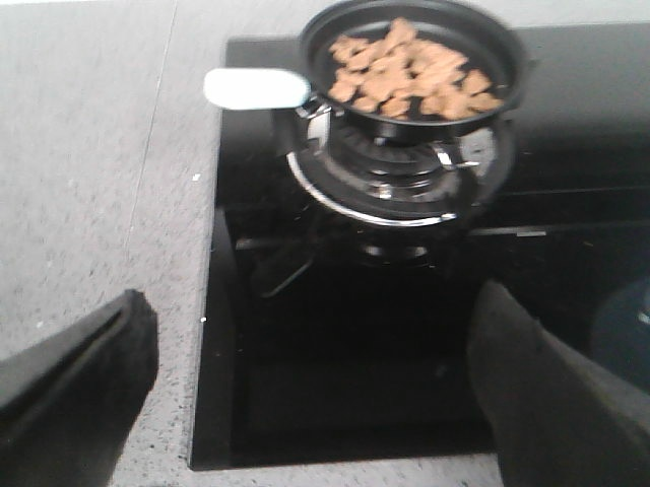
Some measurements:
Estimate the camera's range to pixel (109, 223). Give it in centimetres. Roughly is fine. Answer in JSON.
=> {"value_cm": 38}
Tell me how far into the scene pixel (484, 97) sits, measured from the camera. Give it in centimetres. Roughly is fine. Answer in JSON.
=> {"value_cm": 36}
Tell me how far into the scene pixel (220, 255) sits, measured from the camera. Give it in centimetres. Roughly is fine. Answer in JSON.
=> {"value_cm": 36}
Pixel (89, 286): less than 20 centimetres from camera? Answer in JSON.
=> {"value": false}
